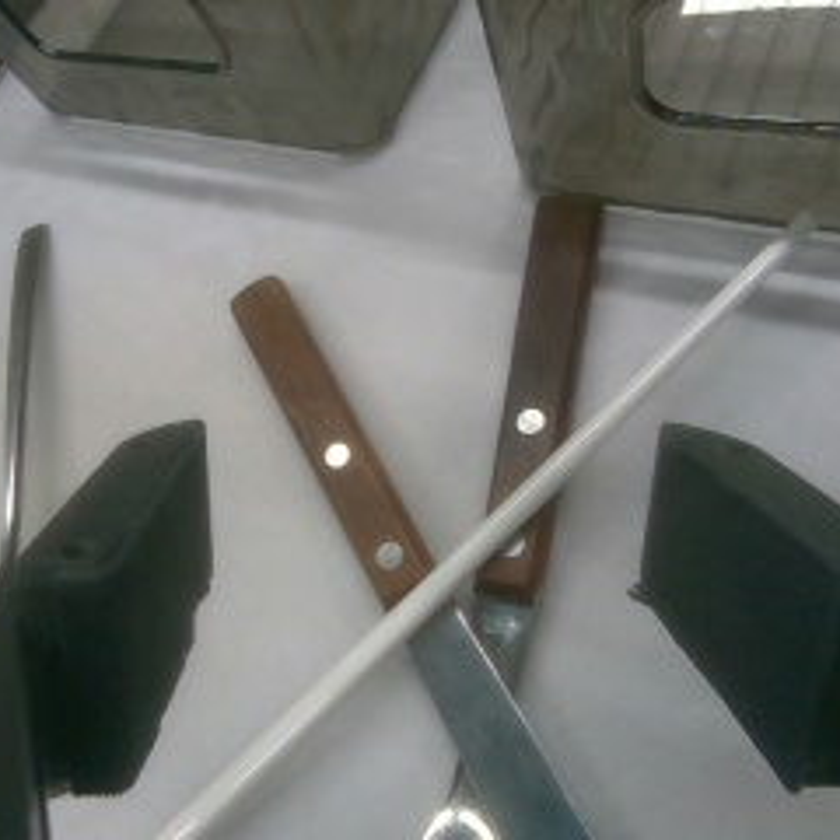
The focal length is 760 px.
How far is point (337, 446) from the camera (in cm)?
17.6
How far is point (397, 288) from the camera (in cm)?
20.1
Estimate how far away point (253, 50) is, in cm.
19.8
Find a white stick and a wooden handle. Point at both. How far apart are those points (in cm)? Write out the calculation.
White stick: pixel (533, 495), depth ≈ 15.6 cm
Wooden handle: pixel (379, 526), depth ≈ 16.4 cm
Gap in the image plane ≈ 3.2 cm
Depth gap = 16.4 - 15.6 = 0.8 cm
Distance = √(gap in the image plane² + depth gap²) = √(3.2² + 0.8²) = 3.3 cm
